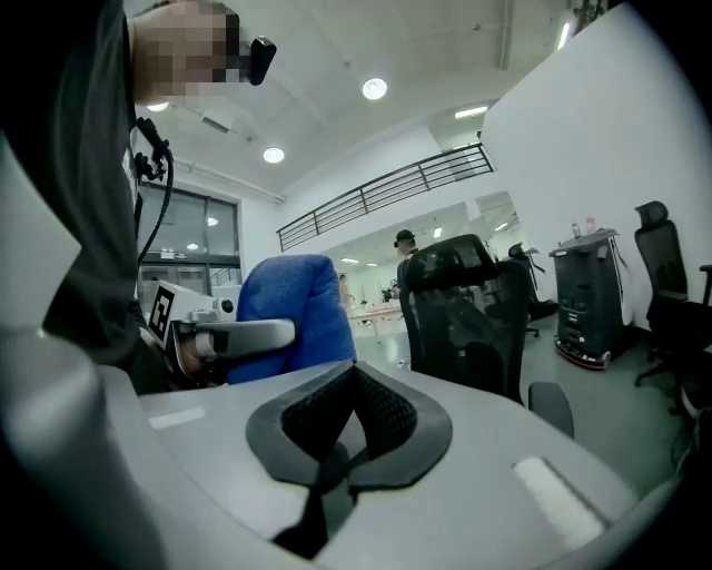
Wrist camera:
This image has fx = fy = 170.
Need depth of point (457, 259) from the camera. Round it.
Approximately 0.55 m
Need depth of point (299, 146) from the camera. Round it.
Approximately 3.70 m
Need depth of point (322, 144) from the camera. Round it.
Approximately 3.79 m
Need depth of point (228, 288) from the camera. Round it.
Approximately 3.62 m
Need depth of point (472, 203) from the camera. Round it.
Approximately 2.73 m
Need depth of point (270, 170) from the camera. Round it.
Approximately 4.16 m
